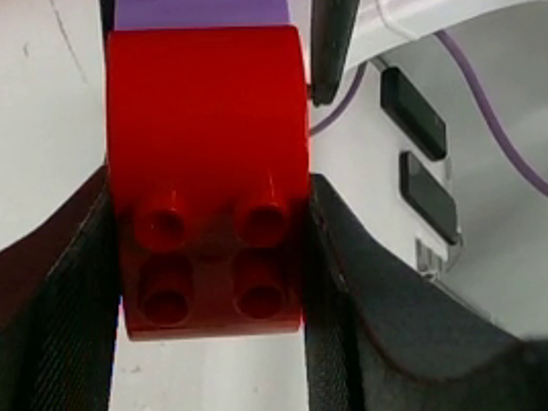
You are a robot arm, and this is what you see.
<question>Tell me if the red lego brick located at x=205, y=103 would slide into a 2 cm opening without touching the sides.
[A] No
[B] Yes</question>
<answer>A</answer>
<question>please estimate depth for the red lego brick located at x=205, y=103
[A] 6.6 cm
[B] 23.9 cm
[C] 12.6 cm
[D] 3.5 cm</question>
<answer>C</answer>
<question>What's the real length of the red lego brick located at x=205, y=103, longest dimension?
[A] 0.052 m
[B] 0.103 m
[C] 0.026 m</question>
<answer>A</answer>
